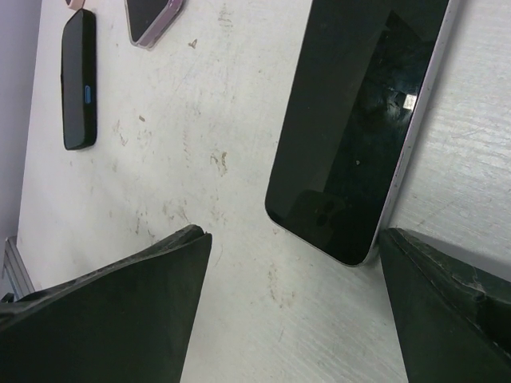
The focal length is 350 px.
forward end effector travel left to the black phone at (78, 40) (mm):
287
forward end effector travel left to the blue side button (mm):
240
